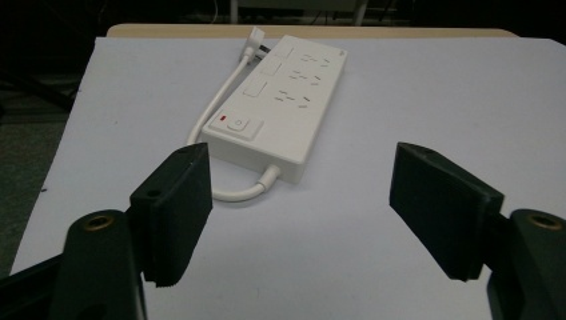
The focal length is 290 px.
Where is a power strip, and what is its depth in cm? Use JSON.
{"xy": [280, 114], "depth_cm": 25.5}
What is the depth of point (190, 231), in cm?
8.4
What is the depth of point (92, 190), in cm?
20.6
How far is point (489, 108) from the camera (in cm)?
35.3
